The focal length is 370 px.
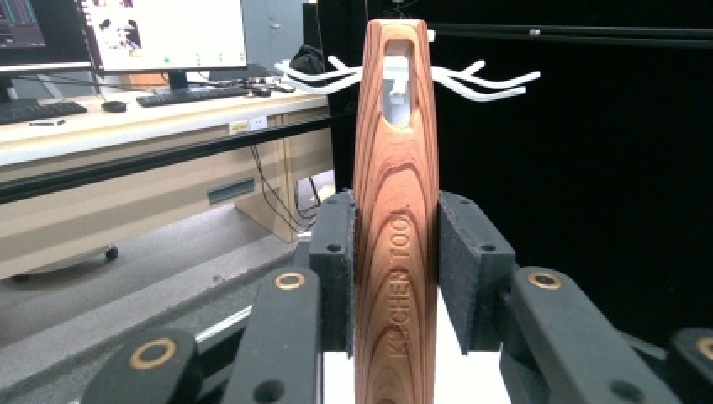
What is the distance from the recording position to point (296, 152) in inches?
67.40

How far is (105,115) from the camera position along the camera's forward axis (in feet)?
4.141

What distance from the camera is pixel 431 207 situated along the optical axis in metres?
0.099

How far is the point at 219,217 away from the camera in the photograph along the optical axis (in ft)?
6.876

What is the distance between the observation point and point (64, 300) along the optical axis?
148.9 centimetres

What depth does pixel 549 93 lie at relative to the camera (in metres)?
1.006

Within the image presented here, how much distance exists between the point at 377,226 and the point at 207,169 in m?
1.480

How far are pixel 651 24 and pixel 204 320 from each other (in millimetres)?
1636

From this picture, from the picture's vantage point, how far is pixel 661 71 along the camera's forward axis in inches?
32.69

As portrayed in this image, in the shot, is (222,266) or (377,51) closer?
(377,51)

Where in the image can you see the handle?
(396, 169)

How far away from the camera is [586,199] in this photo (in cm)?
102.3

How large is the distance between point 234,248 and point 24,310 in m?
0.831

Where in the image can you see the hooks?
(480, 83)

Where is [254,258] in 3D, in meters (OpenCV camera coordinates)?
(-0.492, 0.270, 1.761)

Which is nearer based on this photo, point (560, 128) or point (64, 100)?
point (560, 128)

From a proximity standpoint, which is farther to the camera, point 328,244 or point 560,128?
point 560,128

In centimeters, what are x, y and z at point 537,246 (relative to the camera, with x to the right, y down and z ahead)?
(58.1, 14.2, 117.0)

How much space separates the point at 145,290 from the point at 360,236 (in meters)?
1.741
